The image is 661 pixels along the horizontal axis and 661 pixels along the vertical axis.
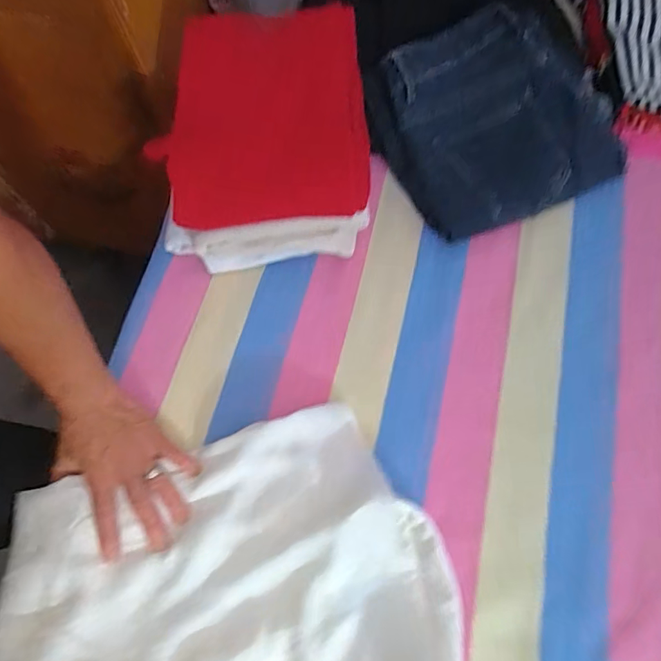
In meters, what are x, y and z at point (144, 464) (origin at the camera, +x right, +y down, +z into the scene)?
(-0.175, 0.126, 0.458)

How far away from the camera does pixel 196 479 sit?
46.3 centimetres

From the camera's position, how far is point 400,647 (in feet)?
1.27

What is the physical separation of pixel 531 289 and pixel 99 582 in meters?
0.51

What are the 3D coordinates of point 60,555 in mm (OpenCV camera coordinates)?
(-241, 201, 433)

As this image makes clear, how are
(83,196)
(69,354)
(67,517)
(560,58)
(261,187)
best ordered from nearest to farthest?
(69,354), (67,517), (261,187), (560,58), (83,196)

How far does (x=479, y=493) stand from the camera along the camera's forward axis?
45.3cm

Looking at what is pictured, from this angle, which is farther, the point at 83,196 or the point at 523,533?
the point at 83,196

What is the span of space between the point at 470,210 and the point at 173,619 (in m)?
0.49

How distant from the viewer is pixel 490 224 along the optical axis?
536 millimetres

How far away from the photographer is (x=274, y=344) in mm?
533

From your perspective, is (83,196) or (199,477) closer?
(199,477)

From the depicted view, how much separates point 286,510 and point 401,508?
0.10m

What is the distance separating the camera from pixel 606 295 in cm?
52.4

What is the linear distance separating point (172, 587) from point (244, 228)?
341mm

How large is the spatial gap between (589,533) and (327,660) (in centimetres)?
25.7

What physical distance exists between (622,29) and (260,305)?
21.20 inches

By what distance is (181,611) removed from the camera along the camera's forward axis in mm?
417

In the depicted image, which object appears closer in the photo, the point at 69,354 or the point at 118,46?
the point at 69,354

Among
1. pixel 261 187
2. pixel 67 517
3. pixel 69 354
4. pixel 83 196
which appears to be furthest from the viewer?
pixel 83 196

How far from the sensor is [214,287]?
1.788ft

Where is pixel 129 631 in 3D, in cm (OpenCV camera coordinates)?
(-17.0, 25.4, 40.9)

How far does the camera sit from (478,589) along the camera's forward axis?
433 millimetres
